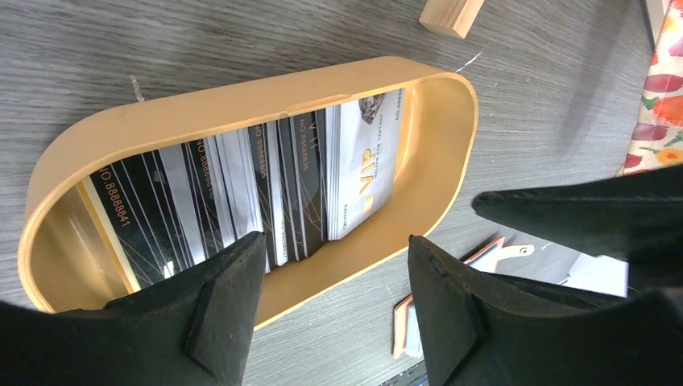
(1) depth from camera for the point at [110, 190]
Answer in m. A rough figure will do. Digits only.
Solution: 0.11
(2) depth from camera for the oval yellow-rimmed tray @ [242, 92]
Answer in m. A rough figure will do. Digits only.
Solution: 0.12
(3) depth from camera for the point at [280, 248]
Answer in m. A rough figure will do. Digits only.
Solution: 0.17
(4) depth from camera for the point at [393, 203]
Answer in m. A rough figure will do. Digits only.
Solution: 0.22
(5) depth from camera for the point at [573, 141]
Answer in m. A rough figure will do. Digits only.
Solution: 0.39
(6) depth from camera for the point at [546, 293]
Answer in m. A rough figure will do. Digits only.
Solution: 0.12
